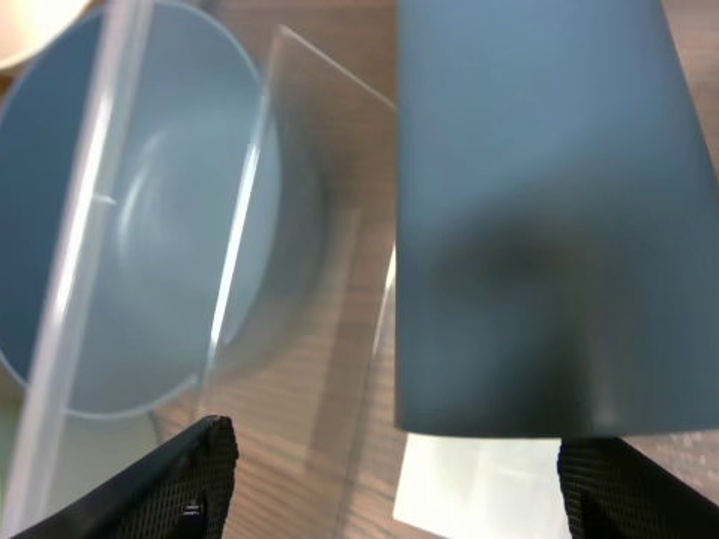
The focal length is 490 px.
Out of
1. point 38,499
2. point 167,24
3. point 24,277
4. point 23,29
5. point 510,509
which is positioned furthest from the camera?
point 23,29

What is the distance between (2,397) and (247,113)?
0.168 m

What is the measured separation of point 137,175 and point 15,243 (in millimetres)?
66

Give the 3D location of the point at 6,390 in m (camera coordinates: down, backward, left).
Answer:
(0.054, -0.227, 0.158)

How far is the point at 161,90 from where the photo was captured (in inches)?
9.93

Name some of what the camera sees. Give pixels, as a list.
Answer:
- dark blue cup (557, 225)

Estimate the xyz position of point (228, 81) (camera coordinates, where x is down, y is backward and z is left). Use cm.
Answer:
(-9.1, -23.9, 6.3)

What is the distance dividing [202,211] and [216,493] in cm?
19.8

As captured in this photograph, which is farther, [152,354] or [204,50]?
[152,354]

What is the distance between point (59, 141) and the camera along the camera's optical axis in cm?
24.9

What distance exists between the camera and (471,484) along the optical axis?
7.49 inches

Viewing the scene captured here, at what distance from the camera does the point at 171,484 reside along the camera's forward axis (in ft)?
0.239

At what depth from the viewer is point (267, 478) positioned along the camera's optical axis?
0.234 metres

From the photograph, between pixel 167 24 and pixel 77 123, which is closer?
pixel 167 24

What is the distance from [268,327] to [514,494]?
0.435 ft

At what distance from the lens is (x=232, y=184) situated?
25.8cm

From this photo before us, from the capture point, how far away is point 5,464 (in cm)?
18.6

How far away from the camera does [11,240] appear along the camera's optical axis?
243 millimetres
